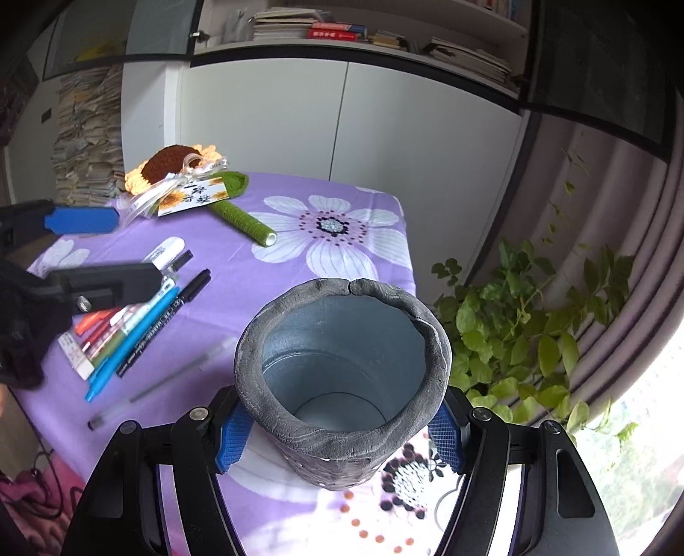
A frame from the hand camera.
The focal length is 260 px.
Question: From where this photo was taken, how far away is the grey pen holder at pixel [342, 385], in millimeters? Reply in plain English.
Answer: The grey pen holder at pixel [342, 385] has a depth from the camera of 137 mm.

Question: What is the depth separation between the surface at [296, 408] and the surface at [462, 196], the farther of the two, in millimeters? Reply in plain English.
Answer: Along the viewing axis, the surface at [462, 196] lies beyond the surface at [296, 408] by 558 mm.

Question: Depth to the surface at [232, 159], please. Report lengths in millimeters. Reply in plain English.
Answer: The distance from the camera to the surface at [232, 159] is 694 mm.

